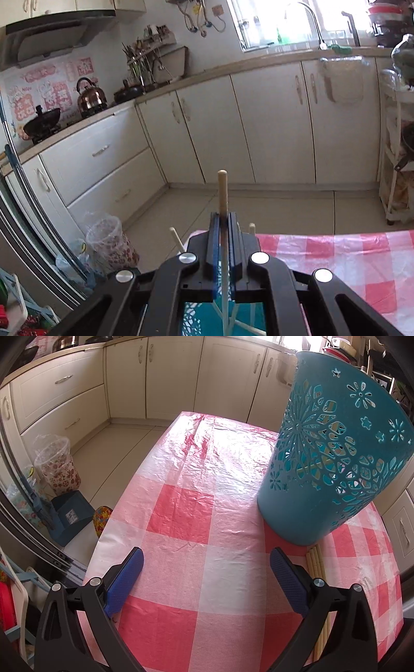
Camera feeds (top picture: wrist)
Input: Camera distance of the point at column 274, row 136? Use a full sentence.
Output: The camera sees the point at column 274, row 136 at a depth of 1025 mm.
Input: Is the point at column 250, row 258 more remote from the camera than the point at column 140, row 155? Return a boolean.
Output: False
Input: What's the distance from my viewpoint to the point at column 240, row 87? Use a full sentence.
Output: Seen from the camera, the point at column 240, row 87 lies at a depth of 979 mm.
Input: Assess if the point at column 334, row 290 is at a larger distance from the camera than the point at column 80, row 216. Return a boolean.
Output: False
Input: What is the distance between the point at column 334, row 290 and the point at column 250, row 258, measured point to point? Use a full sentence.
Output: The actual distance between the point at column 334, row 290 and the point at column 250, row 258 is close to 38 mm.
